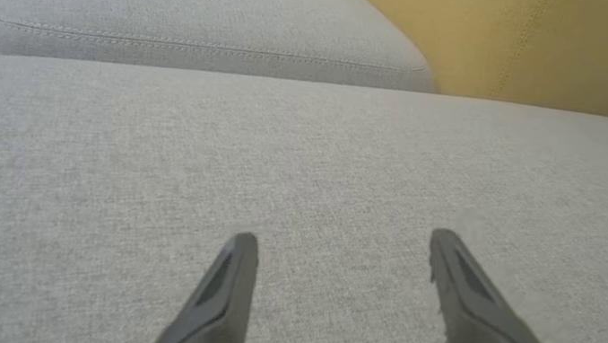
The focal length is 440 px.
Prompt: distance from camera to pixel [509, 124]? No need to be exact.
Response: 37 centimeters.

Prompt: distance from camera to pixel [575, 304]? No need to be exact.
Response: 19 centimeters.

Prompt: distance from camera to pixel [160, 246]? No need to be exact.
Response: 17 centimeters.

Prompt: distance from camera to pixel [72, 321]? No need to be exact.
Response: 14 centimeters.

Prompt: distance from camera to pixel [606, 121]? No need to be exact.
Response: 50 centimeters.

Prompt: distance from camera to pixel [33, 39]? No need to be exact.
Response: 42 centimeters.

